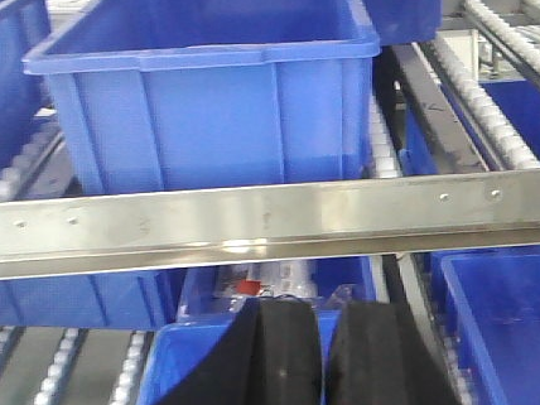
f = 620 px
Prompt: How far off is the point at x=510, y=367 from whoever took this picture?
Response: approx. 114.5 cm

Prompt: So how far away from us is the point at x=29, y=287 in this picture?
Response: approx. 107.7 cm

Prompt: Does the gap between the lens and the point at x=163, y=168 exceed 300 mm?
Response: yes

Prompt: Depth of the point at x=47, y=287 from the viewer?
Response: approx. 107.9 cm

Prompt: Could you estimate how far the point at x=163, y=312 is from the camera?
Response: approx. 122.7 cm

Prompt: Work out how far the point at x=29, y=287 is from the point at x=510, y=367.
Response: approx. 87.2 cm

